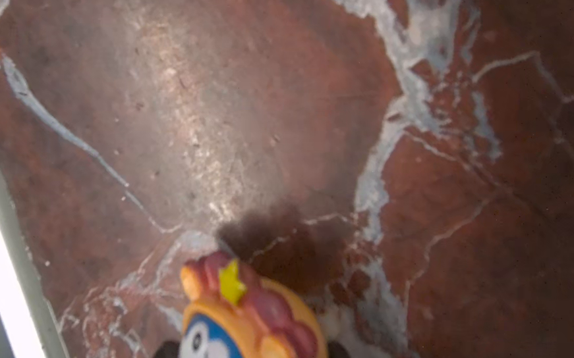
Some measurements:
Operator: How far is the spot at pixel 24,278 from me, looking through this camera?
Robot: 11.4 cm
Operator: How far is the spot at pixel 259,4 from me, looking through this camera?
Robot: 9.4 cm
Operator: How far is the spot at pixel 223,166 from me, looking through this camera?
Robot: 10.1 cm
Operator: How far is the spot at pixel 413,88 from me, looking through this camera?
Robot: 9.3 cm
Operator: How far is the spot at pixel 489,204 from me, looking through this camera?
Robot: 9.5 cm
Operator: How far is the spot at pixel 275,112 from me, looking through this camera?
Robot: 9.7 cm
